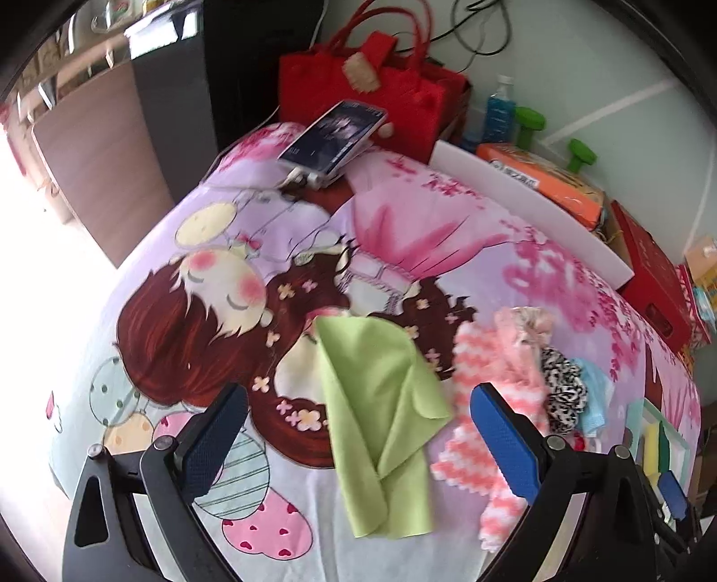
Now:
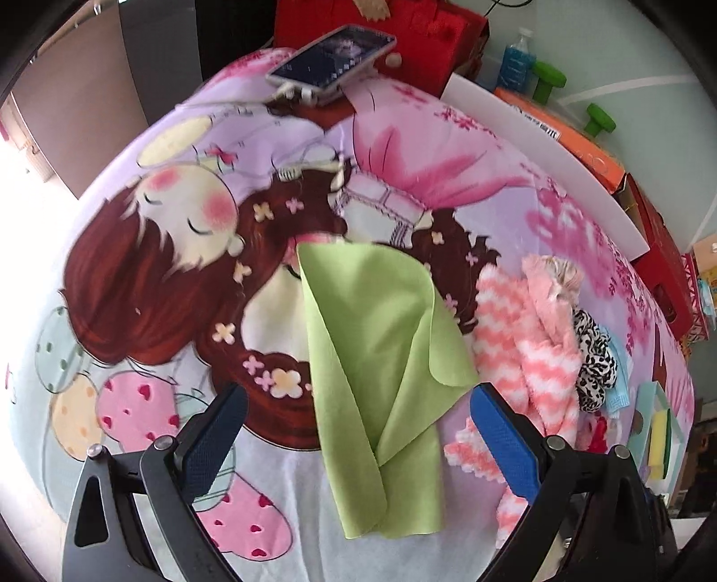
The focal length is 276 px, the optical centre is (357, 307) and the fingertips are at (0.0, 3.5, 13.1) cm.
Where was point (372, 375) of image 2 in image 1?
[372, 413]
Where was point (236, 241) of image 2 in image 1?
[266, 314]
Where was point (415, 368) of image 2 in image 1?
[405, 406]
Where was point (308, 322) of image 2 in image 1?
[323, 374]
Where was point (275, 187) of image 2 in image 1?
[293, 270]
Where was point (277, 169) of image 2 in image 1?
[294, 254]
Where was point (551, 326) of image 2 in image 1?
[517, 366]
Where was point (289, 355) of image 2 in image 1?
[310, 399]
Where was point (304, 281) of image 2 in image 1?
[320, 345]
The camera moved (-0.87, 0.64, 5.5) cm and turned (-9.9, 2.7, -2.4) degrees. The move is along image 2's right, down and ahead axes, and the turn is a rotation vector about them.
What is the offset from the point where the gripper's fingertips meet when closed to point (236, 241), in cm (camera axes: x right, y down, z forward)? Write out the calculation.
Same point in image 1: (266, 314)
Lens distortion: too large to triangulate
Depth ≈ 15.2 cm
Right of the camera ≈ -7.3 cm
Down from the camera ≈ -4.0 cm
Offset = (right, down, depth) - fingertips = (-7.3, -4.0, 15.2) - (0.0, 3.5, 13.1) = (-7.3, -7.5, 2.1) cm
Between the fingers? no
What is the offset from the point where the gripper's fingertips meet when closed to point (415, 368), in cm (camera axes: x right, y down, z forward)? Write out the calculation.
Same point in image 1: (405, 406)
Lens distortion: small
Corrected for the turn = (405, 406) rotated by (9.9, -2.7, 2.4) degrees = (387, 356)
Parallax in x = 387 - 415 = -28 px
Pixels from centre = 387 - 357 = 30 px
Depth = (focal length · move right - pixels from centre · move ahead) / parallax = (276 · (-0.87) - 30 · 5.5) / (-28) = (-240.12 - 165) / (-28) = -405.12 / (-28) = 14.5 cm
Right of the camera = (x - centre x) · depth / focal length = (415 - 357) · 14.5 / 276 = 3.0 cm
Down from the camera = (y - centre y) · depth / focal length = (368 - 307) · 14.5 / 276 = 3.2 cm
Offset = (right, down, depth) - fingertips = (3.0, 3.2, 14.5) - (0.0, 3.5, 13.1) = (3.0, -0.3, 1.4) cm
Between the fingers? maybe
